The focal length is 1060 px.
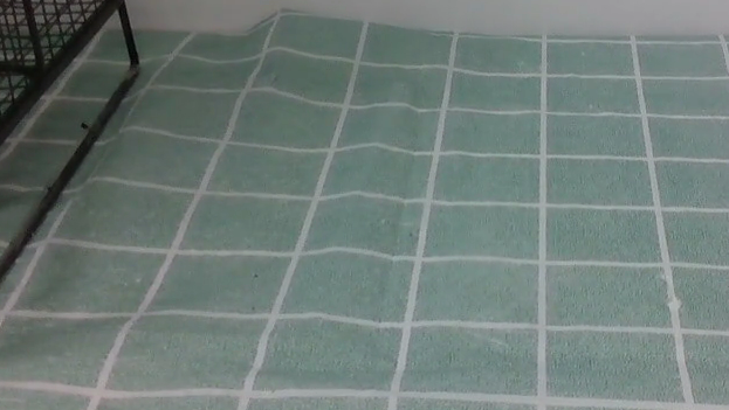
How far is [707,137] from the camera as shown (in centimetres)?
48.6

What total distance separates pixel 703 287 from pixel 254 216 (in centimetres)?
18.4

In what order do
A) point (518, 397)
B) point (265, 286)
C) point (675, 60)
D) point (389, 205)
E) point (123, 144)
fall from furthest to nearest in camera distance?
1. point (675, 60)
2. point (123, 144)
3. point (389, 205)
4. point (265, 286)
5. point (518, 397)

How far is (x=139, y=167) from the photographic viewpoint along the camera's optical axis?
481 millimetres

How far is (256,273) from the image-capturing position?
1.358 feet

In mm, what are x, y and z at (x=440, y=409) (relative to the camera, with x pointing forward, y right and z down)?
(348, 25, 68)

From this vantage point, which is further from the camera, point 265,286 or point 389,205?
point 389,205

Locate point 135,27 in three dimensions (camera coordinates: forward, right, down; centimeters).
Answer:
(60.2, -12.4, -9.7)

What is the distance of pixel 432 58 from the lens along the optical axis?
0.556 metres

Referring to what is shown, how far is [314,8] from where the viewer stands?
1.936 ft

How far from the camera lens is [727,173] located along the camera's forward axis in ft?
1.506

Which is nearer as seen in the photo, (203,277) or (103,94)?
(203,277)

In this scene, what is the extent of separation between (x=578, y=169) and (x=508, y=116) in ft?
0.186

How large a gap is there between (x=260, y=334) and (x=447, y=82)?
0.664 feet

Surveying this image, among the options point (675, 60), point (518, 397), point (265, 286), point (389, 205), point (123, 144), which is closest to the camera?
point (518, 397)

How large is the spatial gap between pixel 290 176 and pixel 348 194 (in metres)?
0.030

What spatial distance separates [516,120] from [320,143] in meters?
0.094

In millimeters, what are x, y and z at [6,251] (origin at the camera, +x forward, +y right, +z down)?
(434, -139, 19)

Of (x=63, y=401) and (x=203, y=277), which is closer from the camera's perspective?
(x=63, y=401)

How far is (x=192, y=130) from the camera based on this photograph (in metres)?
0.505

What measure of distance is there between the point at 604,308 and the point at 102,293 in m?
0.187

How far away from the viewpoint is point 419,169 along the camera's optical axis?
47.0 centimetres

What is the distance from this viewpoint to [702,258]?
16.12 inches
